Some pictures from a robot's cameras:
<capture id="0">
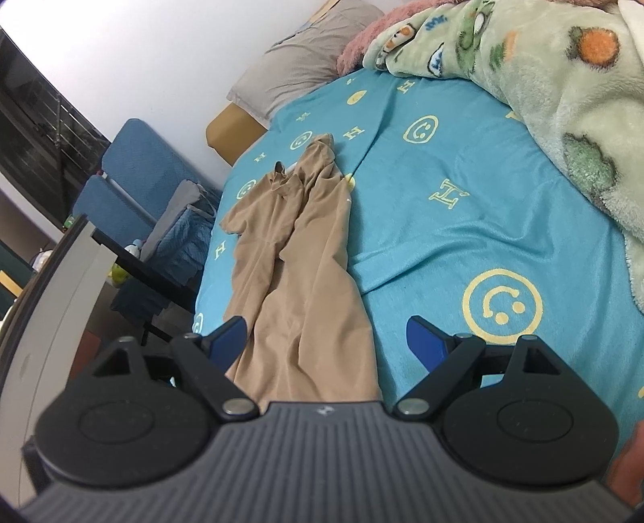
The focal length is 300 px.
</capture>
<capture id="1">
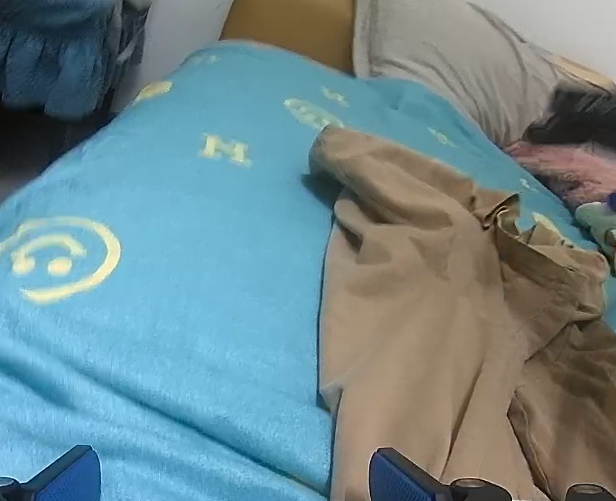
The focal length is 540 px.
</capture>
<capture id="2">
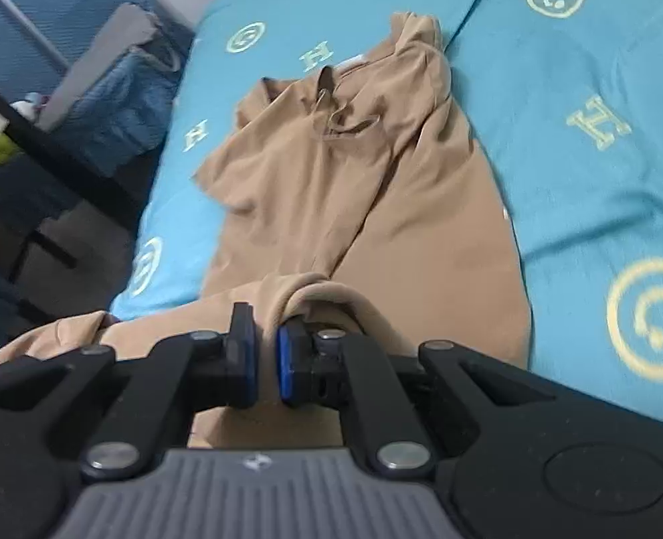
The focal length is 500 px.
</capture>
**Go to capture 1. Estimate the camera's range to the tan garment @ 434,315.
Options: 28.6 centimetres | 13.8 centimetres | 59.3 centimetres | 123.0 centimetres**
28.6 centimetres

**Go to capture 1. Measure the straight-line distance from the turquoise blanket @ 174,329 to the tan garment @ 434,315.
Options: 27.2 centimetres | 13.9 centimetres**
13.9 centimetres

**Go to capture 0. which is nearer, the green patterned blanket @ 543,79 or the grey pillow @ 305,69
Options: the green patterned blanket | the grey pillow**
the green patterned blanket

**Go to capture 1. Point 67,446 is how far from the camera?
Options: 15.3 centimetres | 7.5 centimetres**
15.3 centimetres

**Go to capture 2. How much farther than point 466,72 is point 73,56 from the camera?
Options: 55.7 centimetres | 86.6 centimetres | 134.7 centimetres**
86.6 centimetres

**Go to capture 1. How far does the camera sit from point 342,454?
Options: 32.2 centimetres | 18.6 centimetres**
18.6 centimetres

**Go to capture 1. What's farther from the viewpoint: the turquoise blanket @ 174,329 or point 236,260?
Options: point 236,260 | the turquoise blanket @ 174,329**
point 236,260

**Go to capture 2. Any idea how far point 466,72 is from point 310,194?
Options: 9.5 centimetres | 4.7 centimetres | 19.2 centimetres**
19.2 centimetres

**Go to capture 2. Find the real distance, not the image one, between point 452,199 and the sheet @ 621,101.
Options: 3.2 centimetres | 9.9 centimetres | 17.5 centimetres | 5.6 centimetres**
17.5 centimetres

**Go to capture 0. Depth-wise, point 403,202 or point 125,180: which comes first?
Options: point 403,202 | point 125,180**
point 403,202

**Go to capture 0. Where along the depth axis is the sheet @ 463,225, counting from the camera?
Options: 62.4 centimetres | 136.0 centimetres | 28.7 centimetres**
28.7 centimetres

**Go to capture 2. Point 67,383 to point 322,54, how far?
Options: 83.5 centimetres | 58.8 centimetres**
58.8 centimetres

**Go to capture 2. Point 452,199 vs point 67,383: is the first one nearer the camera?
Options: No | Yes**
No

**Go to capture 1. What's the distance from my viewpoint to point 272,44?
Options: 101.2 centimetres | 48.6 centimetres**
101.2 centimetres

